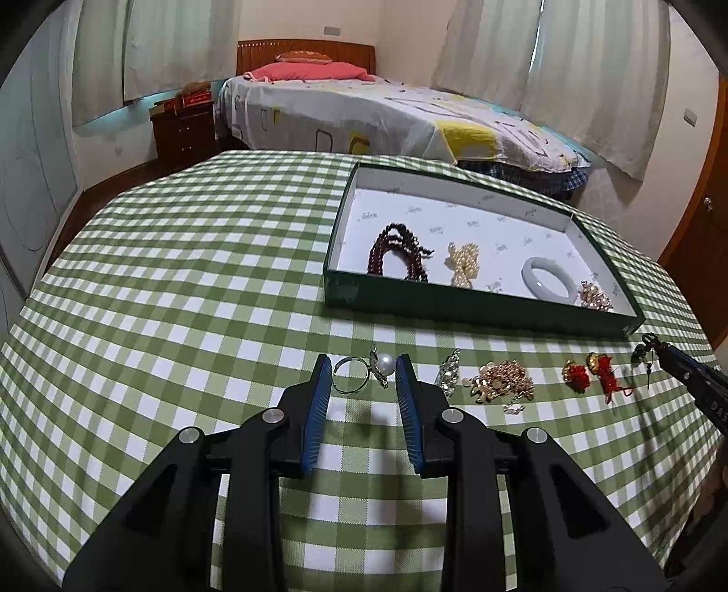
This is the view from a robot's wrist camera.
what is distance of the surface at 473,204 to the camera
about 13.4 in
Distance of the surface at 176,107 from the lens?
about 48.9 in
Quick one: depth of the surface at 381,53?
about 78.9 in
Tell which is farther away: the surface at 364,145 or the surface at 443,64.
the surface at 443,64
Depth reading at the surface at 303,317?
about 7.6 in
Find the distance between the surface at 381,53 and the surface at 443,64.
about 34.5 in
how far between the surface at 364,145 and the surface at 473,204
about 16.5 in
Measure the straight-line distance from the surface at 397,157 to the surface at 303,317.
about 15.2 in
